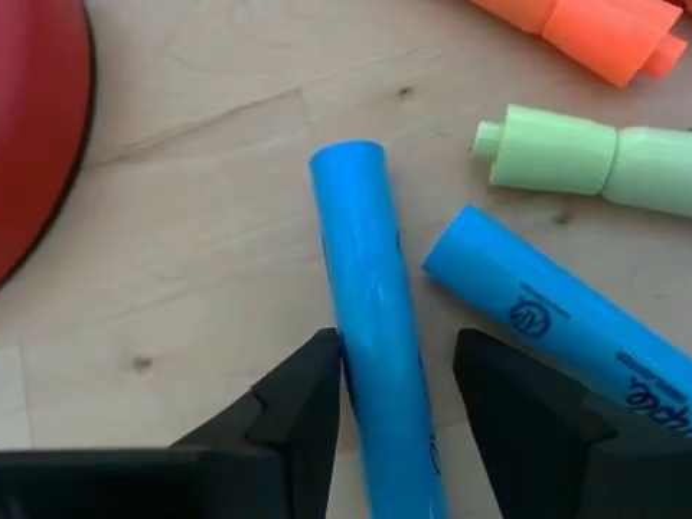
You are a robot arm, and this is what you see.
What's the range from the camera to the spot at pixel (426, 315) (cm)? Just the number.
11.5
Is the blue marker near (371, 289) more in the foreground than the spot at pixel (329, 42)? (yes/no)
Yes
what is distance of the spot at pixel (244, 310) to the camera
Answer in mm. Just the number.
124
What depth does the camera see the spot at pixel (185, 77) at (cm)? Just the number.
13.7
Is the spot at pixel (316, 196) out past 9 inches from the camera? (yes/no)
No
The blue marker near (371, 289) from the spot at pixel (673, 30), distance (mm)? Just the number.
102
